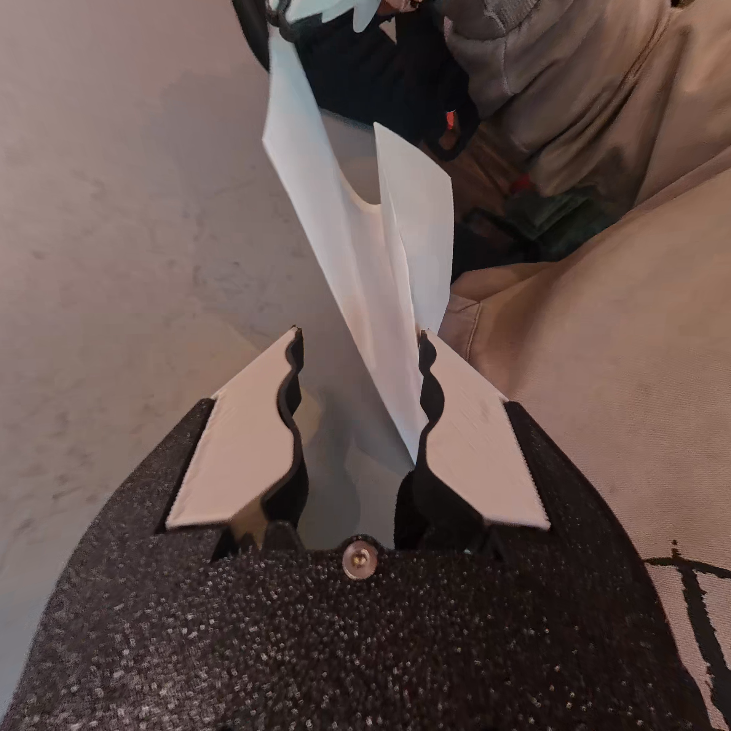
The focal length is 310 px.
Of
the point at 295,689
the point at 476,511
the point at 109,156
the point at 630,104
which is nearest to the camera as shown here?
the point at 295,689

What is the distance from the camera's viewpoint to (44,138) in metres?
0.14

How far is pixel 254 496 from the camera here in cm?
6.5

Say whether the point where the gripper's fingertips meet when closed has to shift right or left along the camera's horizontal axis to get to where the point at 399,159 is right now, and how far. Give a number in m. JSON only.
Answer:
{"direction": "right", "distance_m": 0.019}

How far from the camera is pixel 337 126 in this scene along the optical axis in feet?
0.85

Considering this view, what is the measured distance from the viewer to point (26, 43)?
0.482ft

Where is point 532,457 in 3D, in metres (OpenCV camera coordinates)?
(0.041, 0.023, 0.075)

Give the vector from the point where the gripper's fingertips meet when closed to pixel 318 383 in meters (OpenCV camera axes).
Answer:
(-0.027, 0.025, 0.023)

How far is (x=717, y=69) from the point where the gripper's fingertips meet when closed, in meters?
0.33

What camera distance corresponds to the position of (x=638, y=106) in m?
0.25

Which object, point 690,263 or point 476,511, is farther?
point 690,263

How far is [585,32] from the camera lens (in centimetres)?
24.7

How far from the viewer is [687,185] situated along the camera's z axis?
22.8 centimetres

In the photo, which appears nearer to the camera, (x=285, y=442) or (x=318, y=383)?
(x=285, y=442)

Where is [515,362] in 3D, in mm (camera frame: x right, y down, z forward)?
(116, -3, 237)

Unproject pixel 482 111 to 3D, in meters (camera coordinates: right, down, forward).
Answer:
(0.115, -0.249, 0.301)

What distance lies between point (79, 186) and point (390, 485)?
8.45 inches

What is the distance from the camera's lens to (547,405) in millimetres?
203

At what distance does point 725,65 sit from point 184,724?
1.382ft

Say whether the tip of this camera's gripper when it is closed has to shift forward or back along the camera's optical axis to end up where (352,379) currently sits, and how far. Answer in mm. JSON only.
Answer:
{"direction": "forward", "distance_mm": 36}

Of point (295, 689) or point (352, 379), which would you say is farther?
point (352, 379)

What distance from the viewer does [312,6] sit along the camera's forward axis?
109 mm

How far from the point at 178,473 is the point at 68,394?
8.5 cm

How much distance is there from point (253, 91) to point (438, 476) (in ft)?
0.93

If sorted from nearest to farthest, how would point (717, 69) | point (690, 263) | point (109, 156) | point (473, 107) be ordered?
point (109, 156), point (690, 263), point (717, 69), point (473, 107)

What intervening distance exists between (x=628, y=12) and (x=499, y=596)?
38.8 cm

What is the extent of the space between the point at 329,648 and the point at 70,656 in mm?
38
